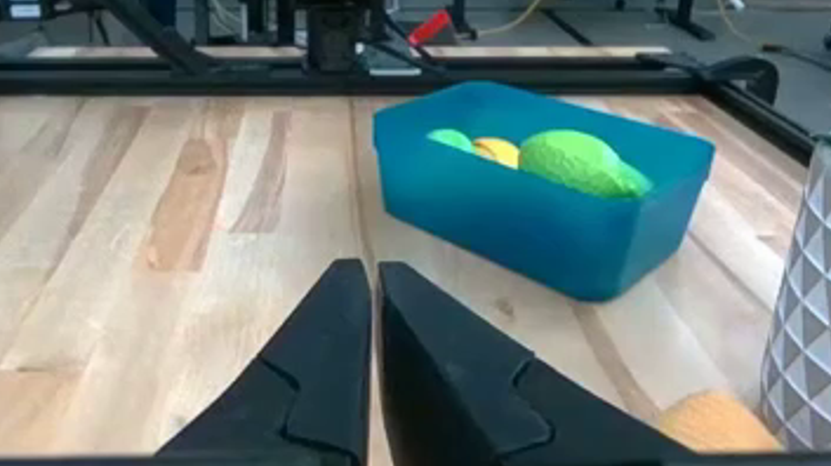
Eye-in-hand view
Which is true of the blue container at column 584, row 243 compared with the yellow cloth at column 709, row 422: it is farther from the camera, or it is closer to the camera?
farther
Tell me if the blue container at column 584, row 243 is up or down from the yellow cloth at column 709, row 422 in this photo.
up
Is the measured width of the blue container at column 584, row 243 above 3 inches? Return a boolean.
True
